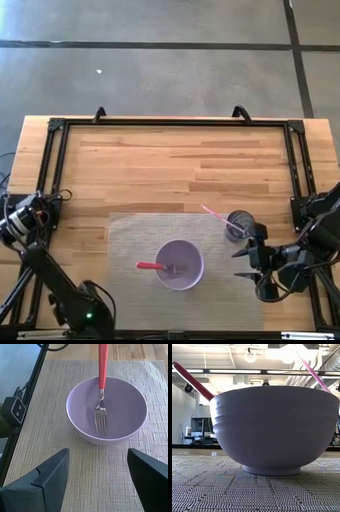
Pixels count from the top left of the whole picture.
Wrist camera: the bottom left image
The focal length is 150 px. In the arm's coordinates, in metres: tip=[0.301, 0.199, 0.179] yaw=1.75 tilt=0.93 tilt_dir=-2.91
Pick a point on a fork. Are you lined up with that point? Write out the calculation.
Fork: at (101, 414)
Spot straight below the gripper: (99, 496)
Error right in the image ≈ 0.009 m
Error up in the image ≈ 0.153 m
Image right, in the arm's axes = (cos(yaw), sin(yaw)) = (cos(1.75), sin(1.75)) = (-0.178, 0.984)
Image up, in the arm's axes = (-sin(yaw), cos(yaw)) = (-0.984, -0.178)
Move = error right × image right + error up × image up = 0.009 × (-0.178, 0.984) + 0.153 × (-0.984, -0.178) = (-0.152, -0.018) m
Target = tip + move = (0.301, 0.199) + (-0.152, -0.018) = (0.149, 0.181) m
Distance to move = √((-0.152)² + (-0.018)²) = 0.153 m
Lined up (within 0.02 m)? 0.153 ≥ 0.02, so no
